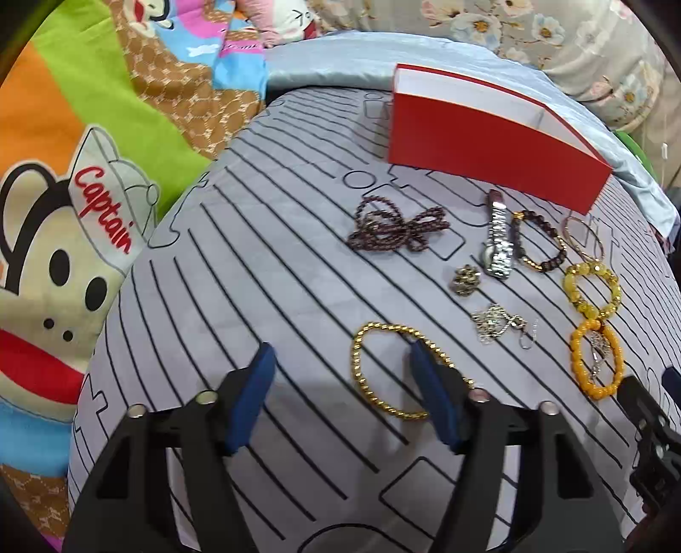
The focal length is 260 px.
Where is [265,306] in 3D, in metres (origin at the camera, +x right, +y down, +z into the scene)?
(-0.040, 0.016, 0.136)

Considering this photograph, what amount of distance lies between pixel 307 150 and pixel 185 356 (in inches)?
7.77

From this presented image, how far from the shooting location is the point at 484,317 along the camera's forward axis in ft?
0.42

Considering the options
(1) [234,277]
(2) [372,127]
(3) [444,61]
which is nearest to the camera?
(1) [234,277]

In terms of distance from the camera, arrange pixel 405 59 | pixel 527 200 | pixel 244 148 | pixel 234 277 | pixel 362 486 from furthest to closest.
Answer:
1. pixel 405 59
2. pixel 244 148
3. pixel 527 200
4. pixel 234 277
5. pixel 362 486

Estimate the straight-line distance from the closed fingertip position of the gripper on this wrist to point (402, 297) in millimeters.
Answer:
42

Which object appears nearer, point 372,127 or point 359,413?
point 359,413

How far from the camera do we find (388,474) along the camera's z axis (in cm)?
8.9

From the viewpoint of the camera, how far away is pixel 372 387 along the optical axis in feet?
0.37

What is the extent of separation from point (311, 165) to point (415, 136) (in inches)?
3.53

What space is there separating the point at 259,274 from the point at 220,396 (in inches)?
3.29

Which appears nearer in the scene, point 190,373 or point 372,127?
point 190,373

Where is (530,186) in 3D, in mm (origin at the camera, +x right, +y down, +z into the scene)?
(174, -83, 184)

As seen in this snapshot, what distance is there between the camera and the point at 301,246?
0.16 metres

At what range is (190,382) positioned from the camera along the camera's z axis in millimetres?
111

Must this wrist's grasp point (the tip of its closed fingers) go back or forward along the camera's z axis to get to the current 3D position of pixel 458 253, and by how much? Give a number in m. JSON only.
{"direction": "forward", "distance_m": 0.025}

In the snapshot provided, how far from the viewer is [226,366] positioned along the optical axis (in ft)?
0.38

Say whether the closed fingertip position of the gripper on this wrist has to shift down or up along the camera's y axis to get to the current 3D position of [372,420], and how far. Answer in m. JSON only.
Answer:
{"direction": "down", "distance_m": 0.030}

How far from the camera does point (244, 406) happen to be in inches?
2.97

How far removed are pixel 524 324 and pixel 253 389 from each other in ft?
0.48

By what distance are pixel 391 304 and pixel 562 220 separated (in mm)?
196

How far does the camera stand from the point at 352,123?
25.7cm

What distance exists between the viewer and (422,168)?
8.12 inches

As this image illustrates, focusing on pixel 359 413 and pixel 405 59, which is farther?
pixel 405 59

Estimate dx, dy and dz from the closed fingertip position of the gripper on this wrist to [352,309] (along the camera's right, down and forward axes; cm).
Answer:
(0.7, -1.7, 0.5)

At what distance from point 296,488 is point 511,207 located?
242 mm

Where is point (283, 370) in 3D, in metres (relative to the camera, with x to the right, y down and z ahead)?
(-0.027, 0.045, 0.118)
